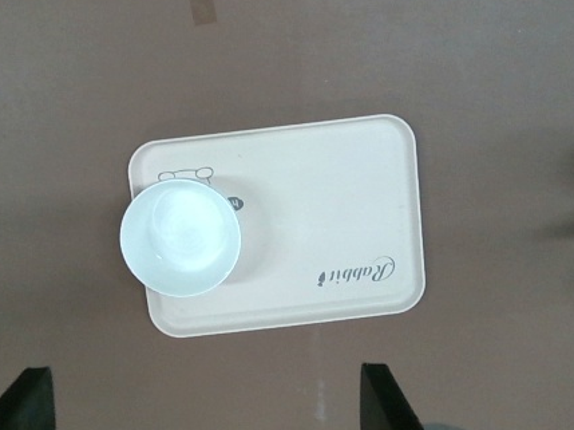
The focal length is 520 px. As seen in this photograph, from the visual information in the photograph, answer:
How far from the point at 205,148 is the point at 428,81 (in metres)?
0.247

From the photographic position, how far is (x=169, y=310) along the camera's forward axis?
58.0cm

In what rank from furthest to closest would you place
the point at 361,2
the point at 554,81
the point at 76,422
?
the point at 76,422 > the point at 554,81 > the point at 361,2

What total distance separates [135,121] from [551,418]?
58.5cm

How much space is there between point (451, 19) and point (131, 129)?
0.355m

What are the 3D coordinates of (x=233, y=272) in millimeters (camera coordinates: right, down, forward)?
(-60, 63, 578)

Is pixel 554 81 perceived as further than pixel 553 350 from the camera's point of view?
No

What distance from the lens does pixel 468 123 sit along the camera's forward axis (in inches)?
22.29

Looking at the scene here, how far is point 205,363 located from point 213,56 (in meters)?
0.342

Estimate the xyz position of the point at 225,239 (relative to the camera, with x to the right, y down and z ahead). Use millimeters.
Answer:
(-65, 25, 544)

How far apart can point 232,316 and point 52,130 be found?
0.283m

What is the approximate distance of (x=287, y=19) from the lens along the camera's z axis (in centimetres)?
52.7

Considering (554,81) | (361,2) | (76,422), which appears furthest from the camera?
(76,422)

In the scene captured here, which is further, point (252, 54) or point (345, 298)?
point (345, 298)

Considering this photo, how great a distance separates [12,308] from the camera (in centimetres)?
56.7

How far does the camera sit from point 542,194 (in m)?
0.589

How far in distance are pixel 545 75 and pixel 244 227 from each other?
35.8cm

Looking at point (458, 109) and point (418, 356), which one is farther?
point (418, 356)

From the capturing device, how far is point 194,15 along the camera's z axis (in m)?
0.518

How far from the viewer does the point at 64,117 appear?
528 mm

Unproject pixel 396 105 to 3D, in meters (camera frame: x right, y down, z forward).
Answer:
(0.116, -0.117, 0.555)

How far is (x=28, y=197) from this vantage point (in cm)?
54.3

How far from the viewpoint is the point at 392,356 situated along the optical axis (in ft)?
2.015
